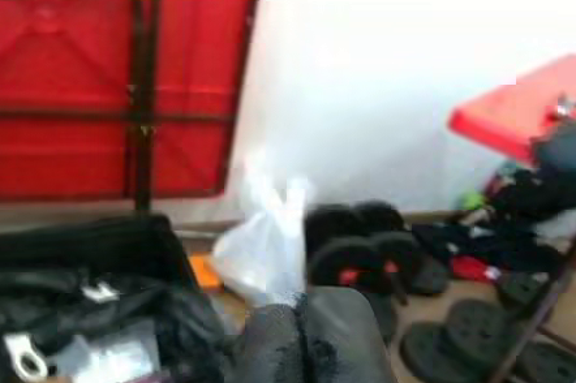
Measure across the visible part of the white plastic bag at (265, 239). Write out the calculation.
Physical size: about 20.8 cm
Edge pixels: (222, 236), (304, 242)
Apparent size = sqrt((304 - 222)^2 + (242 - 236)^2) = 82 px
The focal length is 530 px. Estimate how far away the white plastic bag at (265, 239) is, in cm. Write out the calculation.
Depth = focal length * physical size / apparent size = 530 * 20.8 / 82 = 134.4 cm
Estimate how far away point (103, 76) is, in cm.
110.6
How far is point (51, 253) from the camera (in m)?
0.98
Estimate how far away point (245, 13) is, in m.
1.15
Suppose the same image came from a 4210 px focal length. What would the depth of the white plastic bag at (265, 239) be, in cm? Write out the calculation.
Depth = focal length * physical size / apparent size = 4210 * 20.8 / 82 = 1067.9 cm
